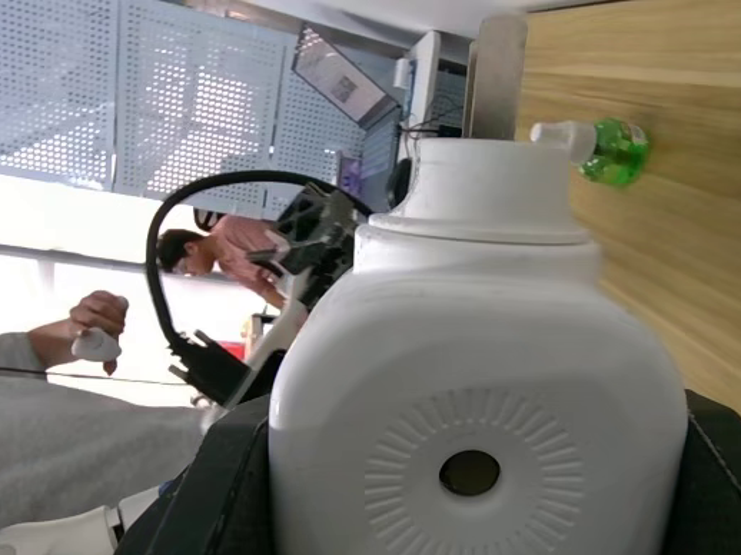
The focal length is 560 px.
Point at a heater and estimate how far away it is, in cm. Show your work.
Location: (469, 472)
Opposite edges: (278, 372), (685, 424)
Size in pixels = sqrt((685 - 278)^2 + (424 - 372)^2) = 410 px
Real size ≈ 5.5 cm
Depth = focal length * real size / size in pixels = 560 * 5.5 / 410 = 7.5 cm
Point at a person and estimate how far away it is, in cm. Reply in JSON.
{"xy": [37, 415], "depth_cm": 78.9}
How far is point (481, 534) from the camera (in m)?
0.078
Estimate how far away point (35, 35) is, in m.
1.181
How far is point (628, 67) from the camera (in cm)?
41.1
